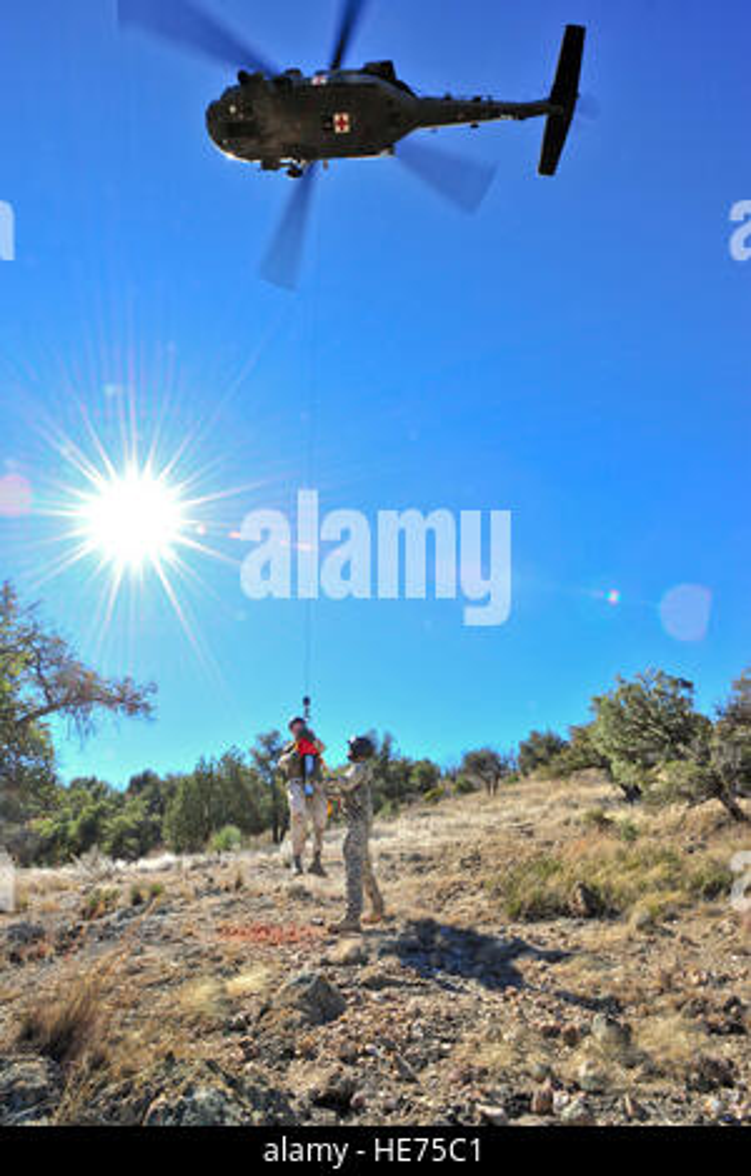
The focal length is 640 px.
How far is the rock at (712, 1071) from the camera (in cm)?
454.7
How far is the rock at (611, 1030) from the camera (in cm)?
519.7
